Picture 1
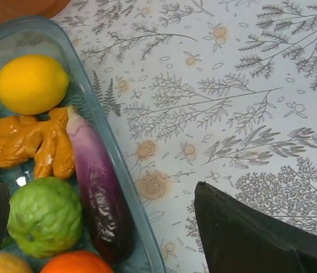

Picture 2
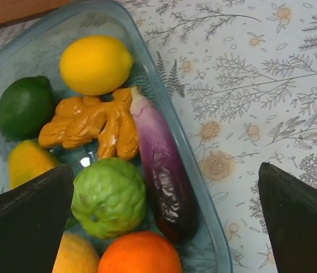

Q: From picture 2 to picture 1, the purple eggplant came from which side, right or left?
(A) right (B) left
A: (A)
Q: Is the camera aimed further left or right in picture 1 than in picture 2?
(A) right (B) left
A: (A)
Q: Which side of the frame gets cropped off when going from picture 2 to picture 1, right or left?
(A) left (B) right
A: (A)
